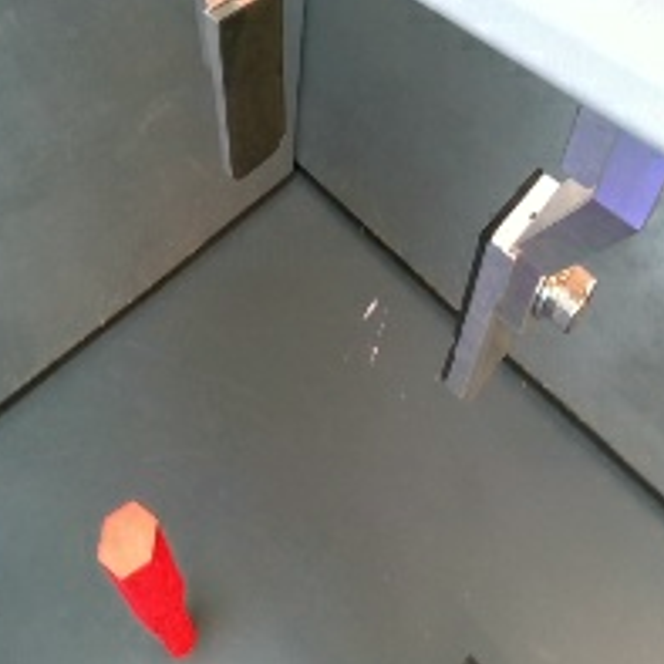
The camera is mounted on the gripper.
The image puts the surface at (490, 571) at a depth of 29.3 centimetres.
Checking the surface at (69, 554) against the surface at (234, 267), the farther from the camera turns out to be the surface at (234, 267).
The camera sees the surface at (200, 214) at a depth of 39.6 centimetres.
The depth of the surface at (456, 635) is 27.6 centimetres.
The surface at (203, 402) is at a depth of 33.9 centimetres.
